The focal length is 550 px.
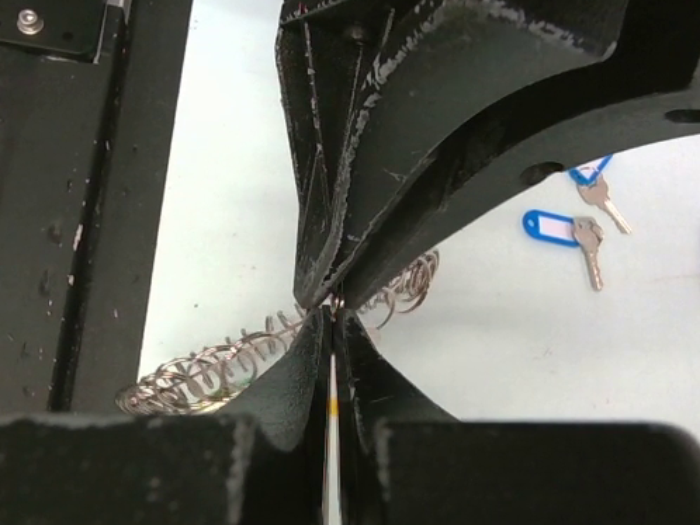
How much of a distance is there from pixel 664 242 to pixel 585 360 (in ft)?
0.38

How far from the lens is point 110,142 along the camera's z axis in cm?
33.1

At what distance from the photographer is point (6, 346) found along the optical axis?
0.937 feet

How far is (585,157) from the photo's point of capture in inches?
4.18

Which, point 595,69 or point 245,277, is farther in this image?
point 245,277

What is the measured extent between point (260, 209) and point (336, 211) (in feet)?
0.72

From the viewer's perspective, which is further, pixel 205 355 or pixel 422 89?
pixel 205 355

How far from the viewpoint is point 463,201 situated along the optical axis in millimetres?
118

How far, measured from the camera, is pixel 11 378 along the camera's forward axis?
11.16 inches

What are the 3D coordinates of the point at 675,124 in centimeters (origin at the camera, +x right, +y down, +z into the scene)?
(5.2, -2.2, 8.8)

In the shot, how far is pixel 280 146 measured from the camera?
35.0 cm

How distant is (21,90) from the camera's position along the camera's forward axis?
1.030ft

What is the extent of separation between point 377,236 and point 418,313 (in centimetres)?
22.2

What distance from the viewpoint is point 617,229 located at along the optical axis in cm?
40.3

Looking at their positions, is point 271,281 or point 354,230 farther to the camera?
point 271,281

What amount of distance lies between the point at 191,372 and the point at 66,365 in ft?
0.22

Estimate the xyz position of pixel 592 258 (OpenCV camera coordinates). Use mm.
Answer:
(170, -3, 388)
